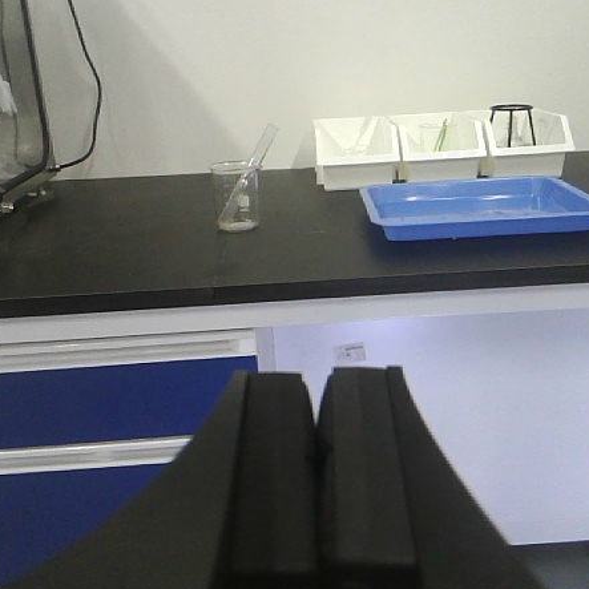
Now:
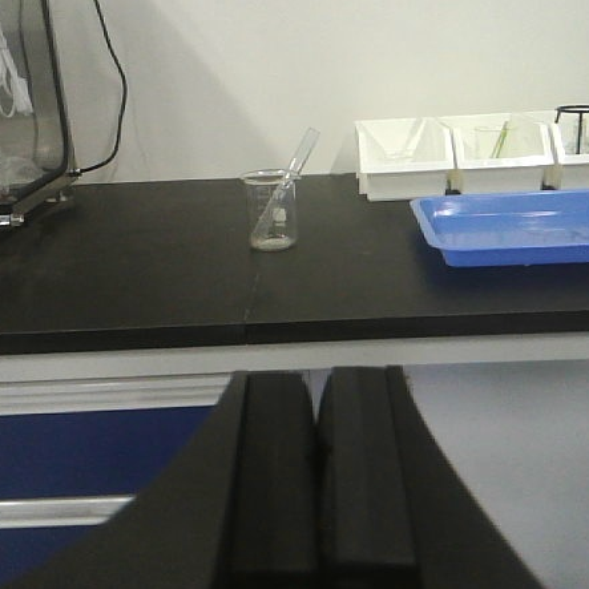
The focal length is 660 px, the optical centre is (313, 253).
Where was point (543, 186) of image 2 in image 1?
[478, 175]
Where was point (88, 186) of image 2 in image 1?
[66, 182]
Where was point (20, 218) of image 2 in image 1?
[10, 206]
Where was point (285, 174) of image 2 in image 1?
[247, 164]
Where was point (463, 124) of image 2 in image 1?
[409, 122]
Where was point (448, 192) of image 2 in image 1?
[395, 181]
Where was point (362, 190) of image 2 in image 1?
[319, 181]
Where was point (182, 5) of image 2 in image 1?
[152, 14]
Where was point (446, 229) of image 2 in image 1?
[390, 211]
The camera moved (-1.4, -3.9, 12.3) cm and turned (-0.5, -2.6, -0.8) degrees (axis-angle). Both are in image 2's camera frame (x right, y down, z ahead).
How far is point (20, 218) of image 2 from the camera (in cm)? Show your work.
In image 1: (10, 206)
Lens distortion: small
With the camera's turn undone = (10, 206) rotated by (0.5, 2.6, 0.8) degrees = (46, 197)
Parallax in x = 46 - 20 = 26 px
Pixels from centre = 46 - 313 = -267 px
Depth = (focal length * move right - pixels from centre * move ahead) / parallax = (660 * (-1.4) - (-267) * 12.3) / 26 = (-924 - (-3284.1)) / 26 = 2360.1 / 26 = 90.8 cm
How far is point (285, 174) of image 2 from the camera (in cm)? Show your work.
In image 1: (247, 164)
Lens distortion: small
With the camera's turn undone = (247, 164) rotated by (0.5, 2.6, 0.8) degrees = (278, 158)
Parallax in y = 158 - 174 = -16 px
Pixels from centre = 158 - 253 = -95 px
Depth = (focal length * move down - pixels from centre * move ahead) / parallax = (660 * (-3.9) - (-95) * 12.3) / (-16) = (-2574 - (-1168.5)) / (-16) = -1405.5 / (-16) = 87.8 cm
